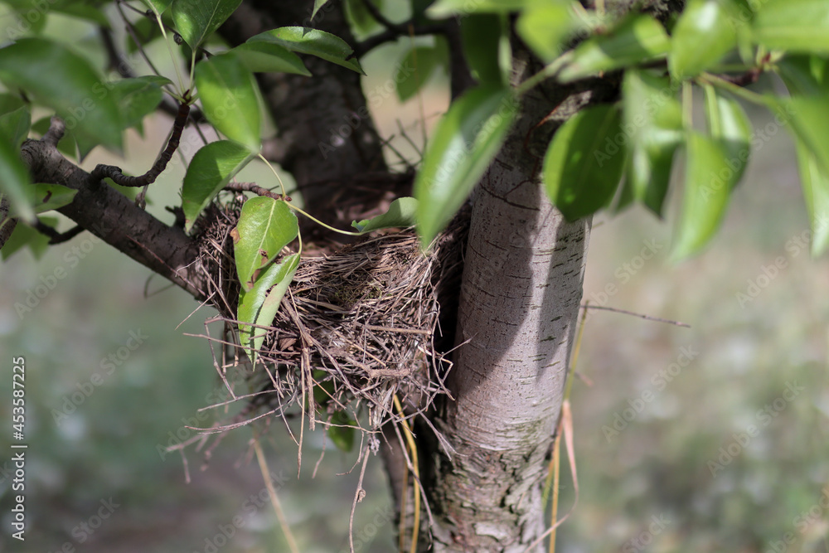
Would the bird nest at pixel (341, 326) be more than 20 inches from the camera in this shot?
no
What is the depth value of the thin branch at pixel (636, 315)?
about 13.8 inches
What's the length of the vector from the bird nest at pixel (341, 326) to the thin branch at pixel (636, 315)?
about 5.6 inches
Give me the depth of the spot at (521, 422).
about 13.1 inches
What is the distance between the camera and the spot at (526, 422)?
about 13.2 inches
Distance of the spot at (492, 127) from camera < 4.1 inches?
no
